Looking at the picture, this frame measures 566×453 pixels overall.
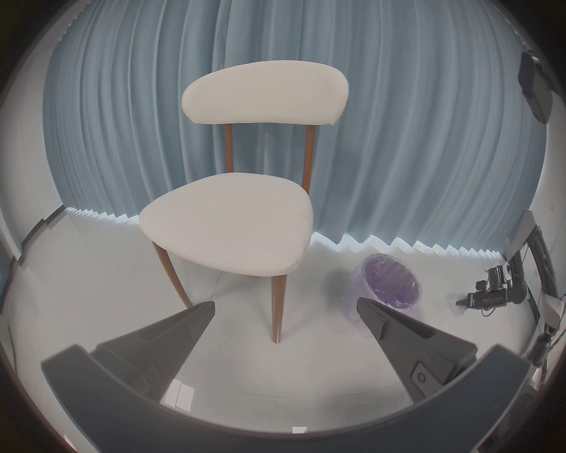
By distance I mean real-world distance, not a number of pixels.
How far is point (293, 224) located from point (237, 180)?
256mm

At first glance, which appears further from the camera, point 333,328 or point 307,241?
point 333,328

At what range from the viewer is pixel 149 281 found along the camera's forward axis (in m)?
0.558

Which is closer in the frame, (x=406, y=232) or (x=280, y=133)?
(x=280, y=133)

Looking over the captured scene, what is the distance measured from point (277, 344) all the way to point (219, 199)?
20.23 inches

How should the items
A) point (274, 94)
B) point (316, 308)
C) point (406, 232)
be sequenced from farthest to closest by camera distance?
1. point (406, 232)
2. point (316, 308)
3. point (274, 94)

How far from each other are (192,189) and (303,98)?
1.232 feet

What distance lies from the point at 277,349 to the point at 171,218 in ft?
1.719

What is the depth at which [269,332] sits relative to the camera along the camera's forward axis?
19.65 inches

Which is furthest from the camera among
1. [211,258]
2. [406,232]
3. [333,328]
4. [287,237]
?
[406,232]

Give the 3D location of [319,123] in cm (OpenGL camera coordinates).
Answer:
(9.6, 27.7, -35.1)

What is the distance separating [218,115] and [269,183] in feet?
0.870

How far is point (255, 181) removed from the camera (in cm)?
43.5

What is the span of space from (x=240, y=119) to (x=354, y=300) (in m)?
0.664

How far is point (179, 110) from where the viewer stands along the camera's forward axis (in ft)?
1.599

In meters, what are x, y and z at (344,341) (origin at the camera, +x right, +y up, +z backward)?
(0.230, -0.425, -0.466)

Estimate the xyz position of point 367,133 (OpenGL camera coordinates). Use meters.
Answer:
(0.330, 0.370, -0.495)

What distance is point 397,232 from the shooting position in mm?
782

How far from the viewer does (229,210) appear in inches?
12.01

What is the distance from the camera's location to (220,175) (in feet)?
1.510

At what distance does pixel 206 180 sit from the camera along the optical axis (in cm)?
41.7

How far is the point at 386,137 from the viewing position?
20.83 inches

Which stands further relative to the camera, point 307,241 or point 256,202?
point 256,202
